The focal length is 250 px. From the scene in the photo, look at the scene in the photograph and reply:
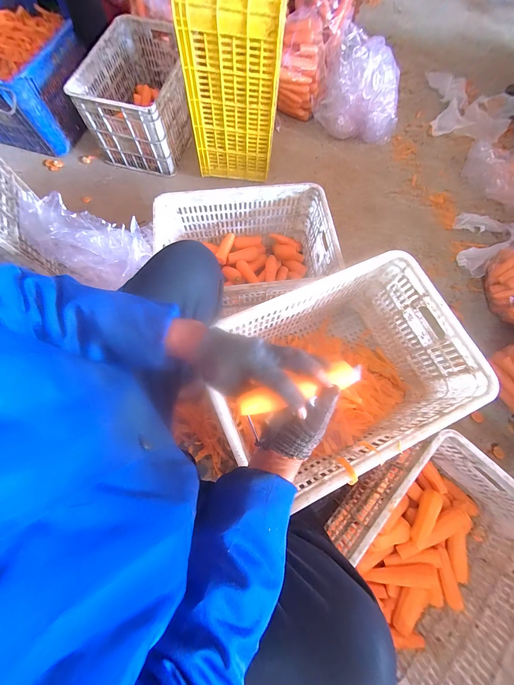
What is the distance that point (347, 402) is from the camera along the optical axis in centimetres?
70.4

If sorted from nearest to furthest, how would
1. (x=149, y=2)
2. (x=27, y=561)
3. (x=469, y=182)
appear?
(x=27, y=561), (x=149, y=2), (x=469, y=182)

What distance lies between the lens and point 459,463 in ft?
2.138

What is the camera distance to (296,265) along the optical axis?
977 mm

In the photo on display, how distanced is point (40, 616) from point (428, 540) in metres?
0.844

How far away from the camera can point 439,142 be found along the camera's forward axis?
50.26 inches

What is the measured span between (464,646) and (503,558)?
0.717ft

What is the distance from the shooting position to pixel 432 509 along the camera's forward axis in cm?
67.1

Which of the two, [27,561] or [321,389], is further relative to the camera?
[321,389]

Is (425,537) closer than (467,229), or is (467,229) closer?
(425,537)

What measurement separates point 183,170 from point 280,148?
18.88 inches

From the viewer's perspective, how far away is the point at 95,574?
166 mm

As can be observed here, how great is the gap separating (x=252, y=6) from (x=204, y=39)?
0.154m

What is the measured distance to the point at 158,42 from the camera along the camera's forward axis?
105.6 centimetres

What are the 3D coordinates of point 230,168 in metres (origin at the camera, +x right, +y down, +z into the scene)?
(-0.114, -0.760, 1.086)

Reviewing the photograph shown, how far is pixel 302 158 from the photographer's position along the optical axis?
1.183 metres

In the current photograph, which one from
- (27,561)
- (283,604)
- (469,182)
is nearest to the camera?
(27,561)

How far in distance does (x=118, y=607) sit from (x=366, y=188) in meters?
1.440

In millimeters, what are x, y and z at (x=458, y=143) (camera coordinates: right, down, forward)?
(1028, -1018, 1272)

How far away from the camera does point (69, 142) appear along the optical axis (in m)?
1.162

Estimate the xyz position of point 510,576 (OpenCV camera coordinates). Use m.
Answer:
(0.601, 0.554, 0.591)

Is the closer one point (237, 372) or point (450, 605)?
point (237, 372)

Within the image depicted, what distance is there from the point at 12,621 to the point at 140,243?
0.718m
